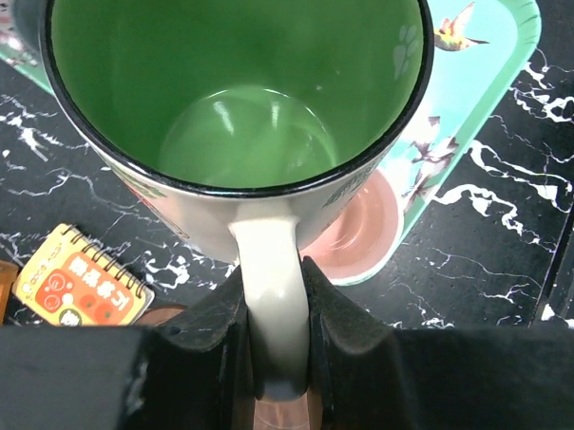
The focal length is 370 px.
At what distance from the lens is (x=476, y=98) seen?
0.331 meters

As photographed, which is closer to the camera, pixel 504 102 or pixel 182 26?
pixel 182 26

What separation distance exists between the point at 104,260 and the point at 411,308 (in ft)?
0.912

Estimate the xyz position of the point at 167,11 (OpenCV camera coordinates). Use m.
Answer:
(-0.044, -0.074, 0.134)

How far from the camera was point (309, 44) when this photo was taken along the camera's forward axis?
0.507 ft

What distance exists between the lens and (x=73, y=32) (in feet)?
0.343

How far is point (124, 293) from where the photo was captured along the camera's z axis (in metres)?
0.325

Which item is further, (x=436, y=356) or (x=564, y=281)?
(x=564, y=281)

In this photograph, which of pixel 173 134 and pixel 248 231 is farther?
pixel 173 134

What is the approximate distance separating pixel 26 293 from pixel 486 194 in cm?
42.4

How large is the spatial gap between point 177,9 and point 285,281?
0.110m

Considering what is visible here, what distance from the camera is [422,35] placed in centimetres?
10.7

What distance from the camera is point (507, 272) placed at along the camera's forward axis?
0.337m

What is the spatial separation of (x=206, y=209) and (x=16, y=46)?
0.362 meters

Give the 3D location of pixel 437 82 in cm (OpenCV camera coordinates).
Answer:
(13.4, -11.9, 33.1)

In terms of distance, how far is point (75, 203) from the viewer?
337mm

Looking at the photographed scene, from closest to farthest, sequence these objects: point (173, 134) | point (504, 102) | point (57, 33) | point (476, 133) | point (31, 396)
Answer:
1. point (31, 396)
2. point (57, 33)
3. point (173, 134)
4. point (476, 133)
5. point (504, 102)

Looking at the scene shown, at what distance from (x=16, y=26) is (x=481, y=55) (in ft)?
1.213

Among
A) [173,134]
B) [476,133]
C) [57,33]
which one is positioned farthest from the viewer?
[476,133]

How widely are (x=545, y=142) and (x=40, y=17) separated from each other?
0.384 metres

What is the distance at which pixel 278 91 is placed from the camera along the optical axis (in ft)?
0.593

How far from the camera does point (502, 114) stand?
33.5 cm

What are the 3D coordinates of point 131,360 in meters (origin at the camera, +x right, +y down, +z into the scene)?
(-0.013, 0.013, 0.032)
